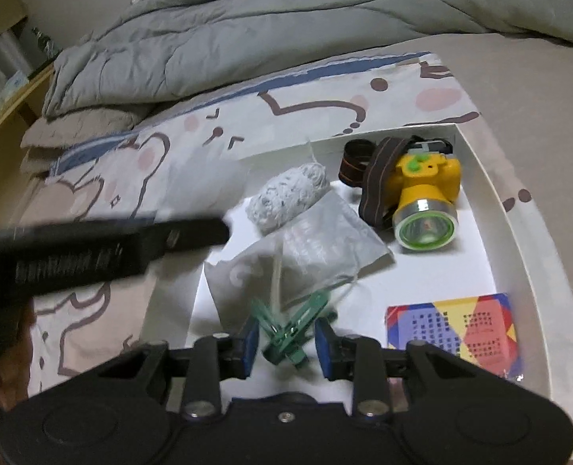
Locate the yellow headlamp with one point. (425, 198)
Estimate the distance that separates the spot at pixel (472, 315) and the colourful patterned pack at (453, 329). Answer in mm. 17 mm
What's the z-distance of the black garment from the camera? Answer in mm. There isn't a black garment in this view.
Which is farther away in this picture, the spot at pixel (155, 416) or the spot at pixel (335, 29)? The spot at pixel (335, 29)
